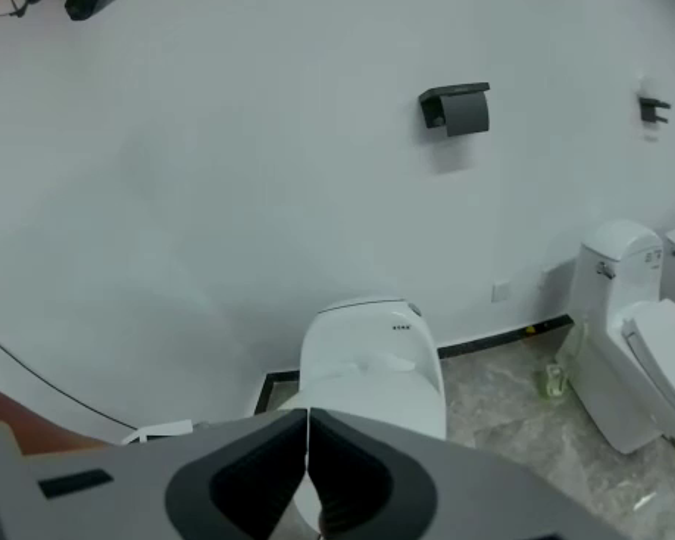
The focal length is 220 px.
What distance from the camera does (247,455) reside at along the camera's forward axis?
0.172ft

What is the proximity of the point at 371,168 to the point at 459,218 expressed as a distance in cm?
34.2

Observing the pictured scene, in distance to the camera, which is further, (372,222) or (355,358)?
(372,222)

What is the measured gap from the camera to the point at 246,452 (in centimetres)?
5.4

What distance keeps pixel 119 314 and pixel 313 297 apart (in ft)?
2.354

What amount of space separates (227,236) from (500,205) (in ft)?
3.243

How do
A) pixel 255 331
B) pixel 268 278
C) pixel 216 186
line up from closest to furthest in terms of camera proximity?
pixel 216 186 < pixel 268 278 < pixel 255 331

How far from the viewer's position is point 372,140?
63.1 centimetres

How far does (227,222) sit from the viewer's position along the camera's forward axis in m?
0.752

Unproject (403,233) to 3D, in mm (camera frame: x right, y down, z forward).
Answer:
(227, -128, 762)

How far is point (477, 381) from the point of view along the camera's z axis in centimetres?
87.6

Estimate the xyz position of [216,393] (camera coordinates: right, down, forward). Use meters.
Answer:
(-0.521, 0.535, 0.782)

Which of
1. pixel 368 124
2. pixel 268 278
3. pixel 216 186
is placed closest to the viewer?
pixel 368 124

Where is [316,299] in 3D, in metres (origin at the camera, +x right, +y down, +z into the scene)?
(-0.084, 0.121, 0.902)

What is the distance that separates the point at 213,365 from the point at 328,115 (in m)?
1.046

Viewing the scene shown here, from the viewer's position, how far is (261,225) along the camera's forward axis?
76.0 cm

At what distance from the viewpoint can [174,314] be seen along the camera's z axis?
713 mm

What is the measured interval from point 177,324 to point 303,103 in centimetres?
88.9

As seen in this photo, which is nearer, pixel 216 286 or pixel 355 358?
pixel 355 358

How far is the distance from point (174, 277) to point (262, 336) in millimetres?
500

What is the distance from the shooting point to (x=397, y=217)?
2.415 feet

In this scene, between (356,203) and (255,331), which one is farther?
(255,331)

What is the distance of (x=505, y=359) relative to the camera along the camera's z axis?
36.00 inches
